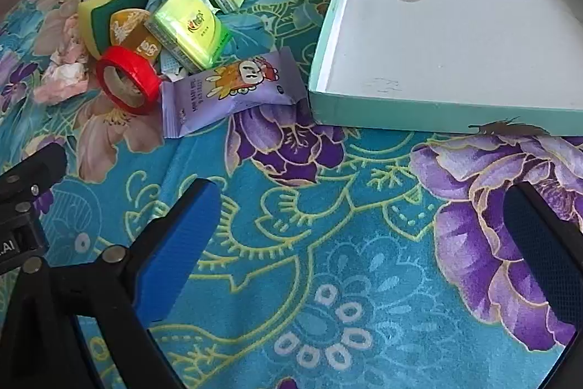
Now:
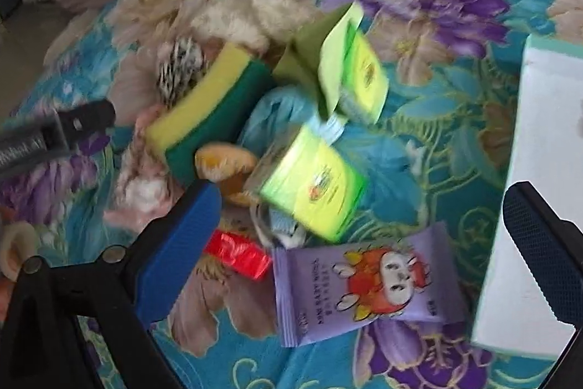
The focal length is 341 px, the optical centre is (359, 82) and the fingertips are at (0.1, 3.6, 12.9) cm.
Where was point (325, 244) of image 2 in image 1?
[201, 71]
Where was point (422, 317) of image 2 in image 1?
[273, 97]
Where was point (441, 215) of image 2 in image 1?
[286, 45]
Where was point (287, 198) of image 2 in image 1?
[171, 23]
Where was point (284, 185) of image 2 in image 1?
[170, 14]
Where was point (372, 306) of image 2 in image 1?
[232, 86]
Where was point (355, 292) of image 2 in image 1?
[220, 86]
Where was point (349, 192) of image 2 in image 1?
[217, 33]
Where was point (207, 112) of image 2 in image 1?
out of view
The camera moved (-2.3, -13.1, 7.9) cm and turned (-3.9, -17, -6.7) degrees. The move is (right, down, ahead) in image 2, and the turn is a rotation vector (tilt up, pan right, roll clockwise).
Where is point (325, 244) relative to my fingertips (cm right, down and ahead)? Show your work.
Match in image 1: (201, 71)
Lens distortion: too large to triangulate
Depth by eye ≈ 19.3 cm
Right of the camera ≈ -2.1 cm
Down from the camera ≈ 10.0 cm
From the fingertips = (right, down, depth) - fingertips = (-2.1, 10.0, 19.3) - (0.1, 3.6, 12.9) = (-2.2, 6.4, 6.4) cm
Between the fingers? no
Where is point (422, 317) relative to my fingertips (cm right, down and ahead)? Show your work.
Match in image 1: (273, 97)
Lens distortion: too large to triangulate
Depth by eye ≈ 14.4 cm
Right of the camera ≈ 3.3 cm
Down from the camera ≈ 12.2 cm
From the fingertips = (right, down, depth) - fingertips = (3.3, 12.2, 14.4) - (0.1, 3.6, 12.9) = (3.2, 8.6, 1.5) cm
Between the fingers? no
